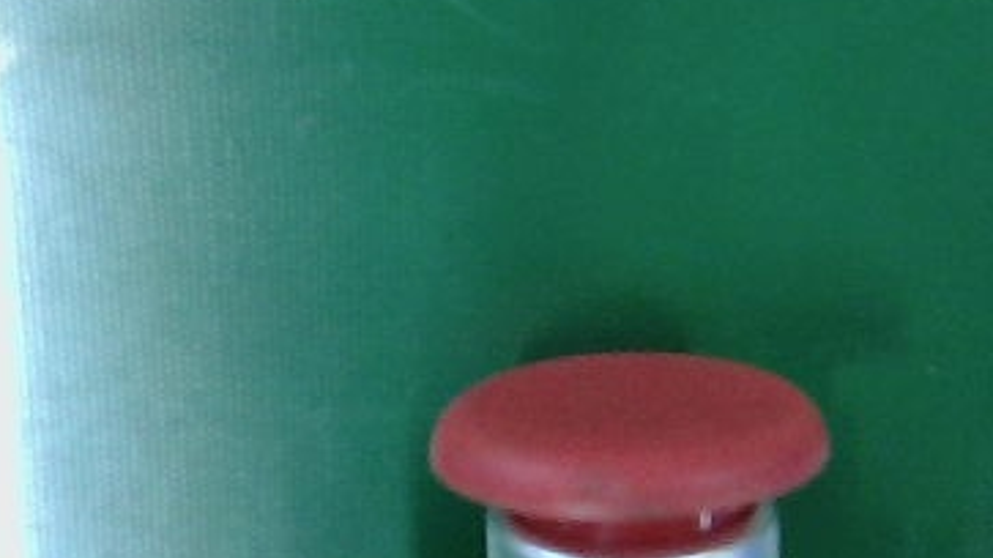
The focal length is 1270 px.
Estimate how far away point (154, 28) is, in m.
0.141
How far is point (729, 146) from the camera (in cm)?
14.1
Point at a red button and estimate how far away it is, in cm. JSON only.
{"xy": [584, 439], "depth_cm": 12.8}
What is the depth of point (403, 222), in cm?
14.4
